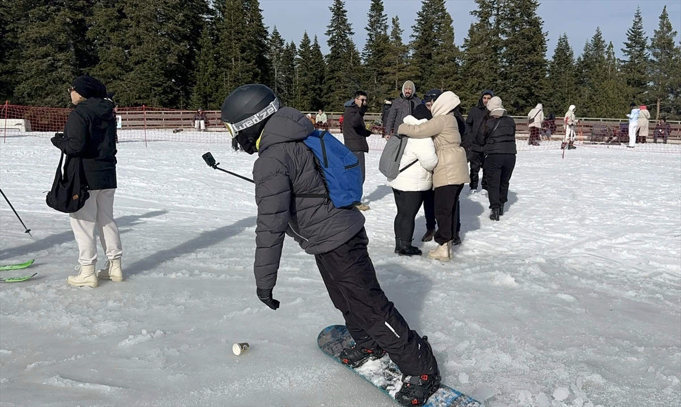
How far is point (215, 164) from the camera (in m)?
3.598
